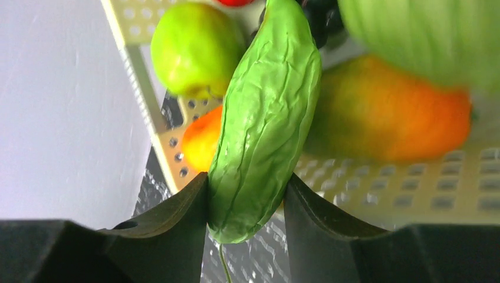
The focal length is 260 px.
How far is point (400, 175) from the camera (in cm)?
14.2
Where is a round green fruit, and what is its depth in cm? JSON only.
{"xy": [195, 48], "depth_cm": 18.3}
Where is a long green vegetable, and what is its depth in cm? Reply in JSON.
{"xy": [265, 118], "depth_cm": 10.8}
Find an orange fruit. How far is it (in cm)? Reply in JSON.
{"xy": [389, 112], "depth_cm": 13.5}
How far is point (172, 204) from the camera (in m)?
0.094
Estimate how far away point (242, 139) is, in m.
0.113
